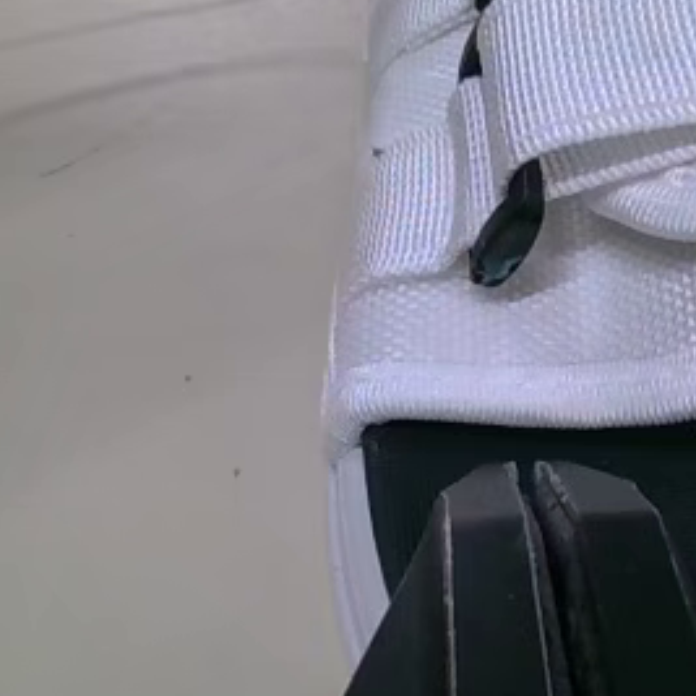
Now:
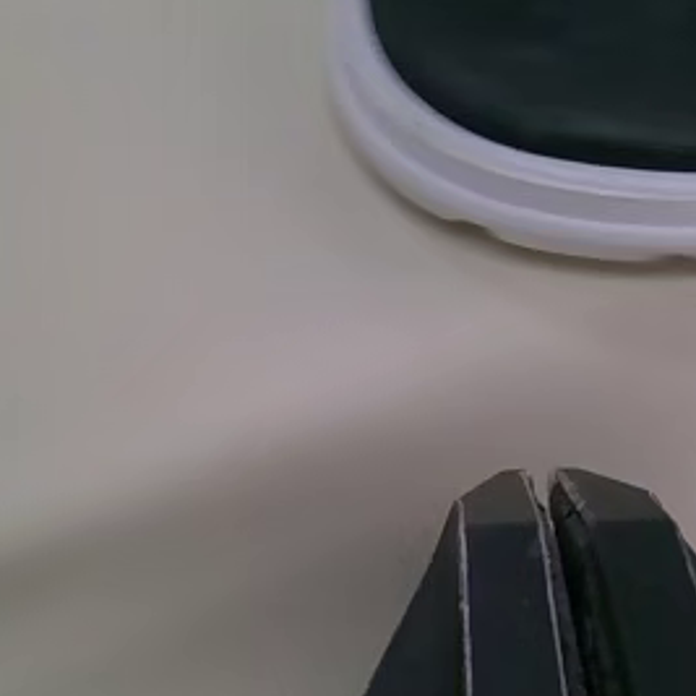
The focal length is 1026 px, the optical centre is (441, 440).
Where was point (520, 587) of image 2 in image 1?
on the gripper
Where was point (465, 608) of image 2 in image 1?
on the gripper
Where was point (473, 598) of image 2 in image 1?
on the gripper
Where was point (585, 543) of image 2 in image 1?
on the gripper
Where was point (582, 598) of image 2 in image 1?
on the gripper
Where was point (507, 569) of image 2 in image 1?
on the gripper
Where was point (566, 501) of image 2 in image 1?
on the gripper
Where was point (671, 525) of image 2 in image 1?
on the gripper
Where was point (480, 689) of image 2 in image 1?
on the gripper
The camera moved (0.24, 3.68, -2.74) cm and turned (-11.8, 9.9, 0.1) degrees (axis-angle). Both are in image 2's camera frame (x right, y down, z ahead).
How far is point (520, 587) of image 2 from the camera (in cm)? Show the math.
In image 1: it moves with the camera, so can't triangulate
Depth by eye ~ 7.3 cm
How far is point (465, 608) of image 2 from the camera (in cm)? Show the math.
In image 1: it moves with the camera, so can't triangulate
Depth by eye ~ 7.1 cm
